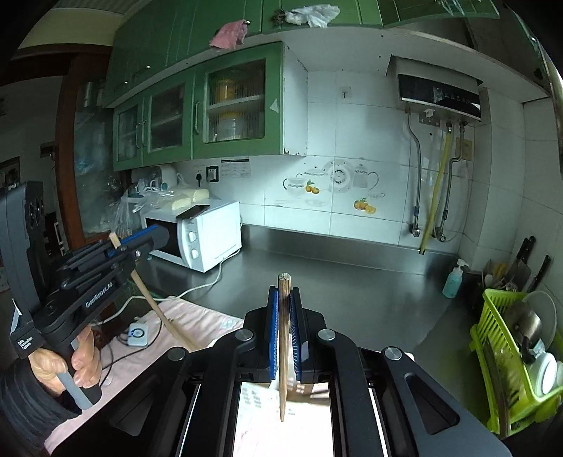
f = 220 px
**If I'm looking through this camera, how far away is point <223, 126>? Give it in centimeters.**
77.4 cm.

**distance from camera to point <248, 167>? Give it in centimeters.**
That's 102.4 cm.

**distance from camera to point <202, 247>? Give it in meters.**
0.823 m.

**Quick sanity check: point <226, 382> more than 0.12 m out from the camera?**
Nope

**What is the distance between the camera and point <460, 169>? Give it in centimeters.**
About 65.3 cm from the camera.

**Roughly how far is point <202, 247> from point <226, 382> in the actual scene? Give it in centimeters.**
It's about 82.3 cm.

